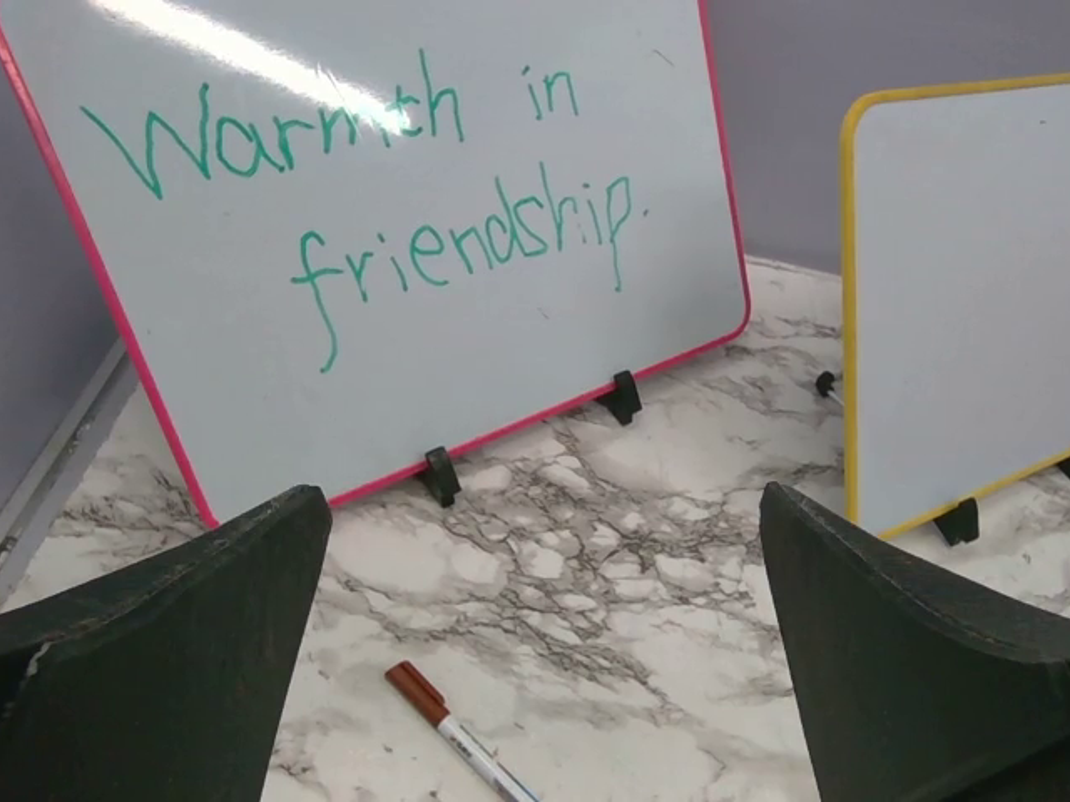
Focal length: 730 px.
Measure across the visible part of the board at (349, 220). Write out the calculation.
Real size: about 41.4 cm
Edge pixels: (93, 262), (726, 160)
Size in pixels = sqrt((726 - 93)^2 + (262 - 160)^2) = 641 px
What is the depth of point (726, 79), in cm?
57.6
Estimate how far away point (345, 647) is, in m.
0.405
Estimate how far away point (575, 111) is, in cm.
47.6
